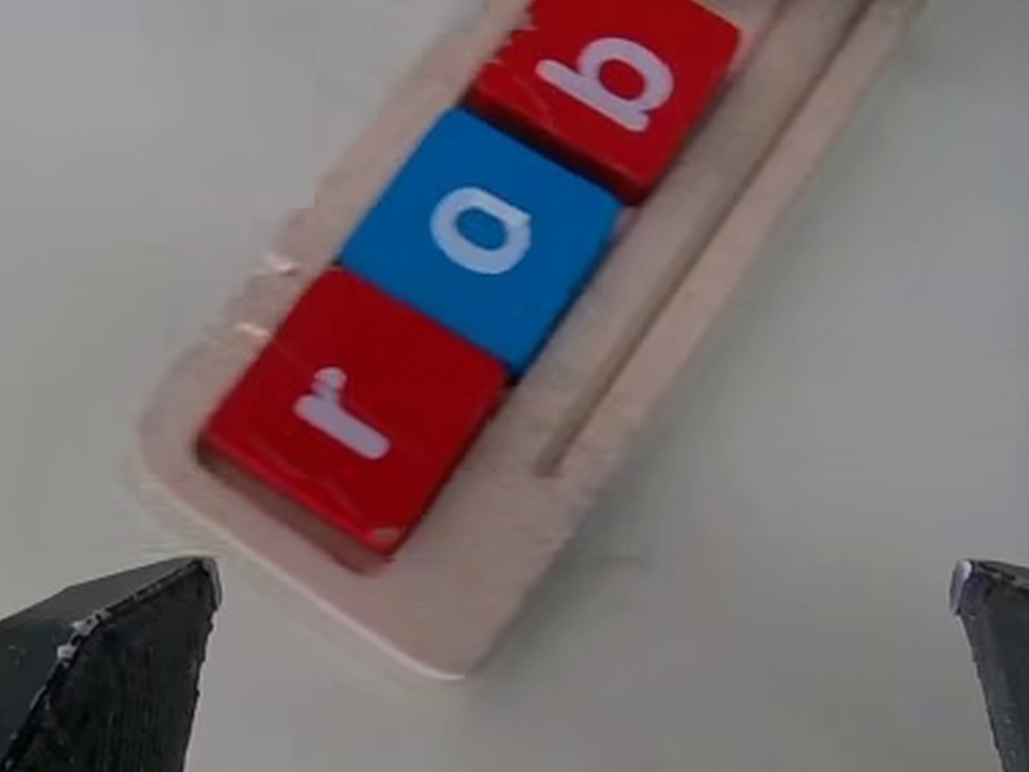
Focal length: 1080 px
Carrying the blue block located at x=485, y=234 to the wooden tray located at x=822, y=9 means a horizontal move to the right in the frame.
Vertical direction of the blue block located at x=485, y=234 from the wooden tray located at x=822, y=9 in the frame: down
